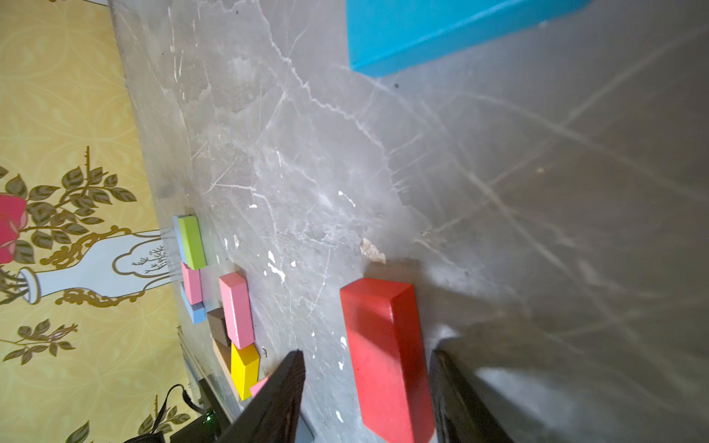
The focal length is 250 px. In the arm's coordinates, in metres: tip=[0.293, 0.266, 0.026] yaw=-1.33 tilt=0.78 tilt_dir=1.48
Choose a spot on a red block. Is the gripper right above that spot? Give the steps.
Red block: pixel (380, 318)
Where the gripper would land: (372, 357)
Gap right in the picture ≈ 0.003 m
Gap up in the picture ≈ 0.018 m
Picture right, in the arm's axes = (cos(yaw), sin(yaw)) = (cos(-1.33), sin(-1.33)) = (0.238, -0.971)
Picture up, in the arm's axes = (-sin(yaw), cos(yaw)) = (0.971, 0.238)
Move = gap right * picture right + gap up * picture up = 0.003 * (0.238, -0.971) + 0.018 * (0.971, 0.238) = (0.018, 0.001) m
Goal = tip + move = (0.293, 0.266) + (0.018, 0.001) = (0.311, 0.267) m
Length of the move = sqrt(0.018^2 + 0.001^2) = 0.018 m
Lined up (within 0.02 m)? 0.018 < 0.02, so yes
